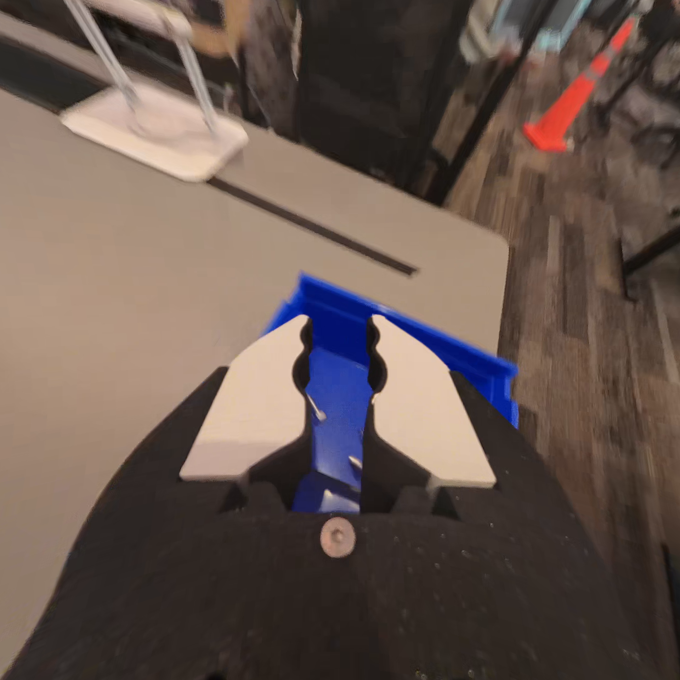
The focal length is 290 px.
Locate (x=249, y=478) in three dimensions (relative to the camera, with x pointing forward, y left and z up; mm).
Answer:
(63, 20, -30)

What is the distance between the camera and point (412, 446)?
2.72 inches

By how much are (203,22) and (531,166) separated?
2.727m

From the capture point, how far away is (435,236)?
18.69 inches

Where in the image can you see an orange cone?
(585, 95)

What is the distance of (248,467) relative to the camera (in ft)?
0.209

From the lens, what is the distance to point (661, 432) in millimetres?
1301

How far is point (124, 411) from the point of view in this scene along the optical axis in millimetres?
270

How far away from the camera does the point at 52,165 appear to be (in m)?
0.385

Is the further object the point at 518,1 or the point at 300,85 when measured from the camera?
the point at 300,85

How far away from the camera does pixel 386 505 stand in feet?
0.762

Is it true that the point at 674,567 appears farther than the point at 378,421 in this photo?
Yes

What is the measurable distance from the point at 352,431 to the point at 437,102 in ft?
3.642

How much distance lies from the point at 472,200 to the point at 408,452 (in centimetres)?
219.9

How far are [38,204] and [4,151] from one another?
11.3cm

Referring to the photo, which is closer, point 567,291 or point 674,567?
point 674,567

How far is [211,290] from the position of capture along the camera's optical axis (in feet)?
1.139

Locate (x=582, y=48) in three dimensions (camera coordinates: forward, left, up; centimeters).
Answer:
(379.2, -322.2, 387.1)
